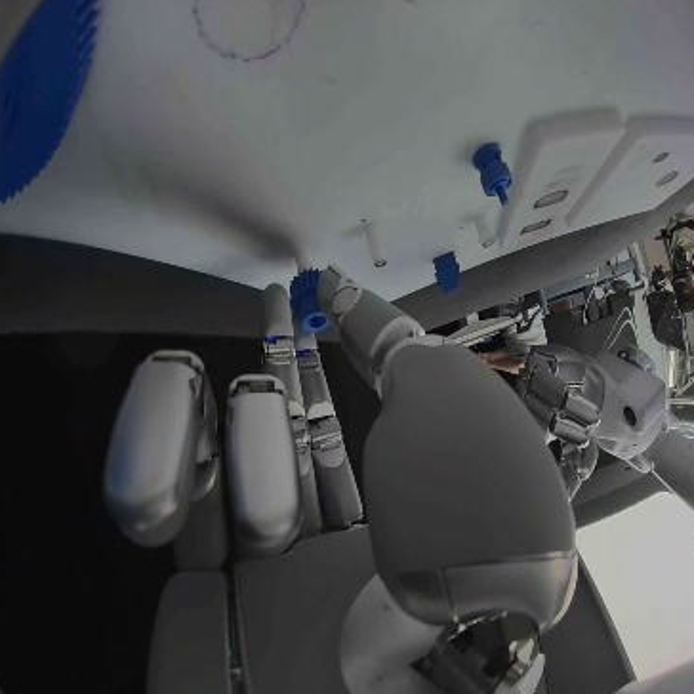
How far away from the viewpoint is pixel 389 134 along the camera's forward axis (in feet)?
0.263

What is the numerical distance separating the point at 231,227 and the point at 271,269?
0.142 feet

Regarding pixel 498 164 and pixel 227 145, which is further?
pixel 498 164

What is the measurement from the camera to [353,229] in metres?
0.133

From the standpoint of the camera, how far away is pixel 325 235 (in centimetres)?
13.0

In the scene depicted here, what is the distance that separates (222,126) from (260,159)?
0.017 meters

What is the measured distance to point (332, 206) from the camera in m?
0.110

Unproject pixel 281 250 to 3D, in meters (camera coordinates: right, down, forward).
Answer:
(-0.034, -0.040, 0.128)

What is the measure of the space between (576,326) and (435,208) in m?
1.524

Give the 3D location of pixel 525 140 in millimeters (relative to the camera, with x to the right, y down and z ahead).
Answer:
(77, -76, 84)

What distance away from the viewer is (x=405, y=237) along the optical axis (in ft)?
0.510

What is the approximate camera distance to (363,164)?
0.092 metres

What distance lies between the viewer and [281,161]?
7.9 cm

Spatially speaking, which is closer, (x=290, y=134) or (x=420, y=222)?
(x=290, y=134)

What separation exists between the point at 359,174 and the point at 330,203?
0.057 feet

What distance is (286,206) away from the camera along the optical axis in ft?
0.330

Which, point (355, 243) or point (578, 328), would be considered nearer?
point (355, 243)

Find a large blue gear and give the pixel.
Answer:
(29, 94)
